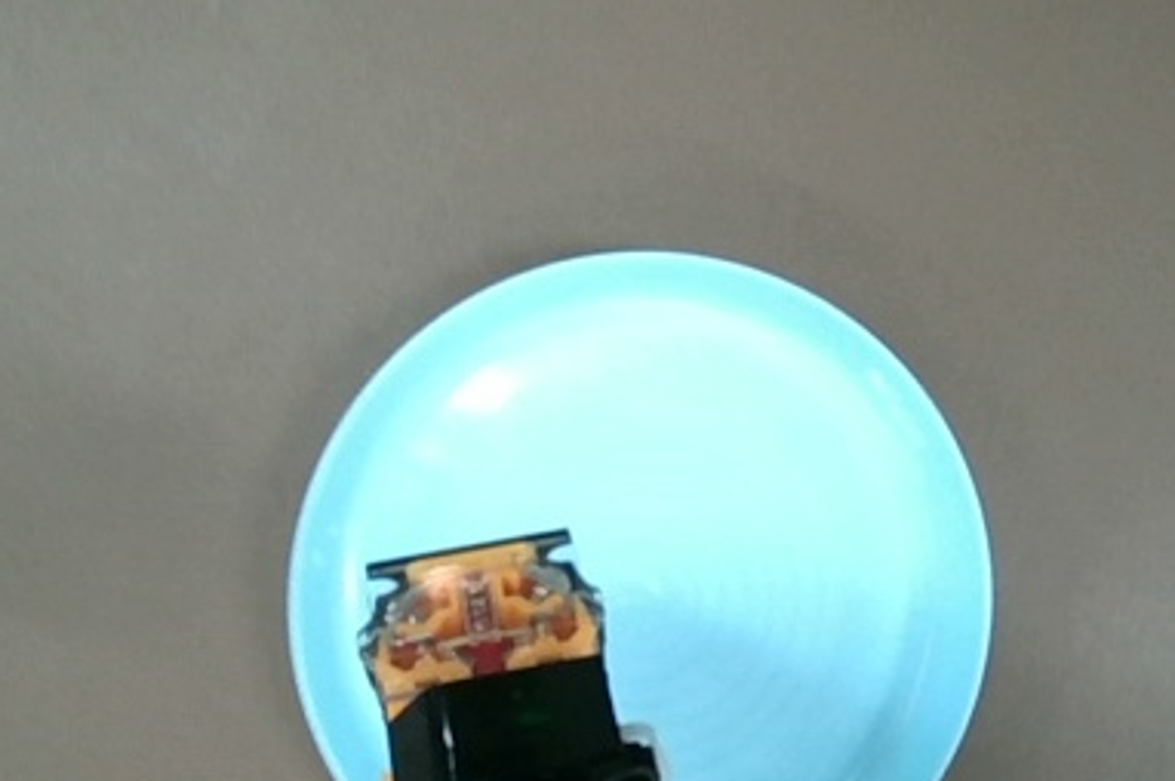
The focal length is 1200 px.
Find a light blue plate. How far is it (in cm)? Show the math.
Pixel: (761, 487)
Edge pixels: (304, 510), (985, 646)
Size in the image = √((985 − 304)² + (646 − 510)²) = 694 px
True size ≈ 18.4 cm
Distance = focal length × true size / size in the image = 1200 × 18.4 / 694 = 31.8 cm
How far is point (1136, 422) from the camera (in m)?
0.337
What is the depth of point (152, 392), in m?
0.318
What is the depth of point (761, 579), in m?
0.328
